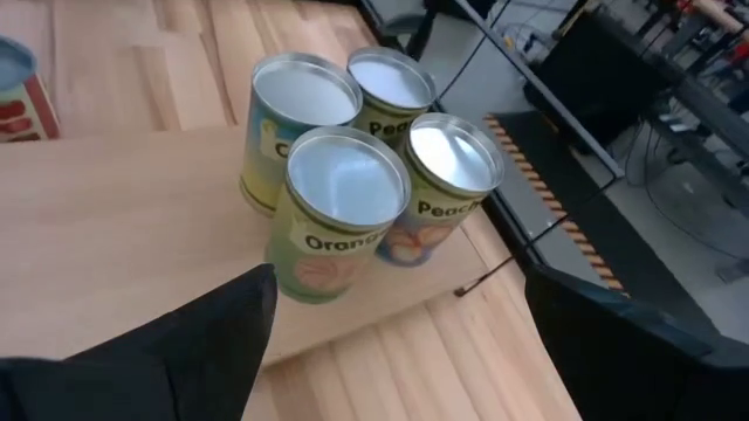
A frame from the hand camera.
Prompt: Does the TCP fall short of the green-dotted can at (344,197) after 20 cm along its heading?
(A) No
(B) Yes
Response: (A) No

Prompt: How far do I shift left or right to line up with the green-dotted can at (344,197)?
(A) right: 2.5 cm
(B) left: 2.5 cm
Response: (B) left: 2.5 cm

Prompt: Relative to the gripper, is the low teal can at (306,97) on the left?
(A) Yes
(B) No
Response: (A) Yes

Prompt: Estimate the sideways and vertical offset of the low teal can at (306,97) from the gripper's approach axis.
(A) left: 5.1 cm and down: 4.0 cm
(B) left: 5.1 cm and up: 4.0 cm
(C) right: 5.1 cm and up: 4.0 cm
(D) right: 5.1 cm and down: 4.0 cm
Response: (B) left: 5.1 cm and up: 4.0 cm

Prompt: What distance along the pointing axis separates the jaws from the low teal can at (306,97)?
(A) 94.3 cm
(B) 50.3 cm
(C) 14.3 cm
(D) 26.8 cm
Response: (C) 14.3 cm

